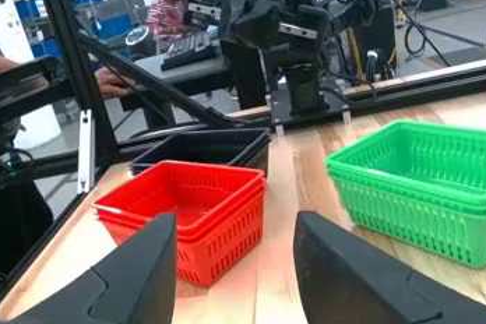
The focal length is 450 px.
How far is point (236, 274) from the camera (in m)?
0.408
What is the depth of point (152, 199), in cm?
55.8
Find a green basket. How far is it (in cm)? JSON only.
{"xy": [432, 199], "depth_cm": 33.3}
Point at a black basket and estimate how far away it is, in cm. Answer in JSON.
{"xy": [203, 143], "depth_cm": 68.8}
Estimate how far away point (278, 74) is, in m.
0.724
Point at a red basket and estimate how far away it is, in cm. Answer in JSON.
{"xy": [211, 193], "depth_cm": 52.2}
